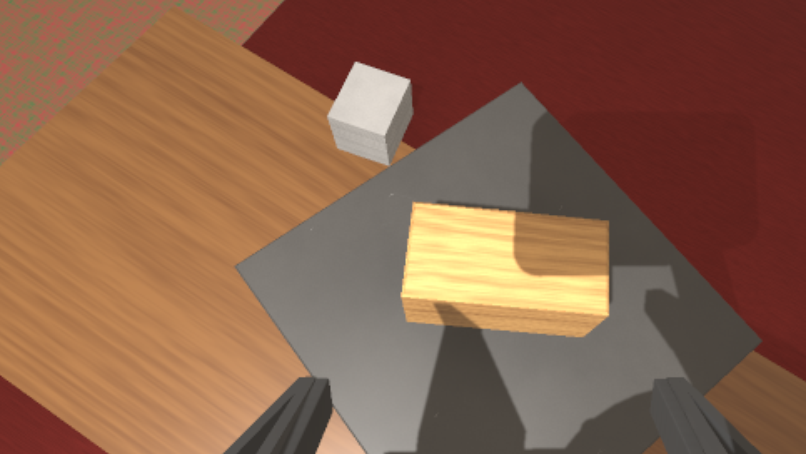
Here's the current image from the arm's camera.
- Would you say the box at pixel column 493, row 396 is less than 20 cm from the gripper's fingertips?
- Yes
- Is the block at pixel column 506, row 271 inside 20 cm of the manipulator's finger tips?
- Yes
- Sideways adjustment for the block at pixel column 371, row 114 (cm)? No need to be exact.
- 7 cm left
